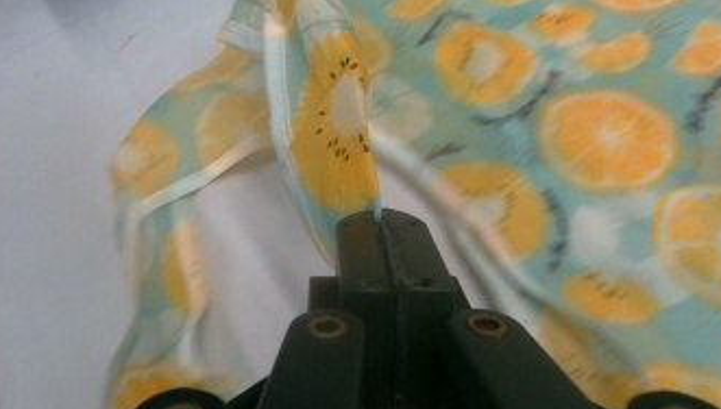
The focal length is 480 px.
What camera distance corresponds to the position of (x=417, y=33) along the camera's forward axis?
0.234 m

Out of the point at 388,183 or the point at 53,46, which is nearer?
the point at 388,183

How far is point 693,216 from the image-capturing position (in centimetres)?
17.9

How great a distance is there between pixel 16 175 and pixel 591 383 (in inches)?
10.44

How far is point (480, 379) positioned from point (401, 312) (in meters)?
0.022

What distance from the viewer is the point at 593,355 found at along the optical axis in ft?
0.523

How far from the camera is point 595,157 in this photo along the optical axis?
7.60 inches

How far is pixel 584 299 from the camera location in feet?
0.555

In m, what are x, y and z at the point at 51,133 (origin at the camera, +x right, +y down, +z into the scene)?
(-0.159, -0.036, 0.235)

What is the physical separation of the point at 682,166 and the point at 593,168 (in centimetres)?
3.3

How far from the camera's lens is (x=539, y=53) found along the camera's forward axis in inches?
8.66

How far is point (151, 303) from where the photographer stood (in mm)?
186

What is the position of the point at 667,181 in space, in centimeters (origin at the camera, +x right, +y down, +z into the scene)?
(11.6, -0.8, 18.6)

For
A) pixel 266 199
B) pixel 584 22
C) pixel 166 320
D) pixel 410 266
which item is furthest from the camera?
pixel 584 22

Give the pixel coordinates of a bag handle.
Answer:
(332,127)

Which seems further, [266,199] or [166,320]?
[266,199]

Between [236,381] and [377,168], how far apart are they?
0.336ft

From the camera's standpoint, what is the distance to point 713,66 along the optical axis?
0.207 metres
